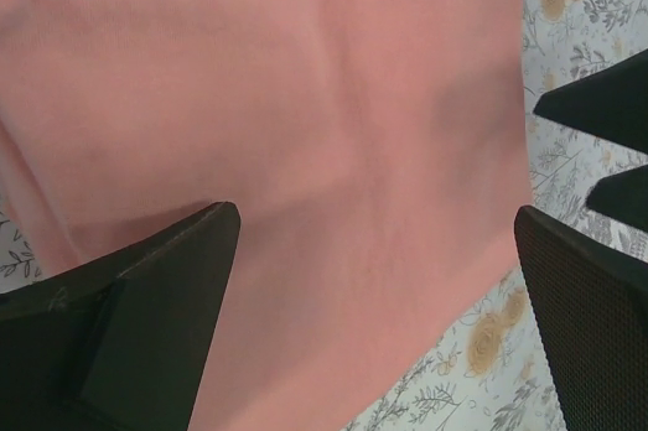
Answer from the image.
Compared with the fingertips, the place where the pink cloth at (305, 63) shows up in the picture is higher.
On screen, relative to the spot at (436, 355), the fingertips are higher.
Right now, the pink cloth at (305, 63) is 6.3 cm from the gripper tips.
